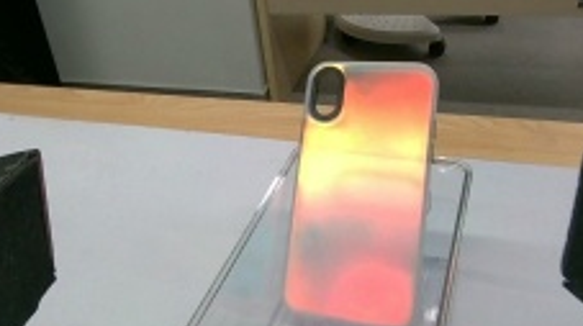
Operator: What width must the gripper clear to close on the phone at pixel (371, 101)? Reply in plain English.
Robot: The real-world width of the phone at pixel (371, 101) is close to 7.0cm.
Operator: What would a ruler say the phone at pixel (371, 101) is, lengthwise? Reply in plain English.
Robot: The longest measurement of the phone at pixel (371, 101) is around 14.3cm.
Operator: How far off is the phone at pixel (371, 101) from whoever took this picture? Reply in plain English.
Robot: The range from the camera to the phone at pixel (371, 101) is 31.2cm.
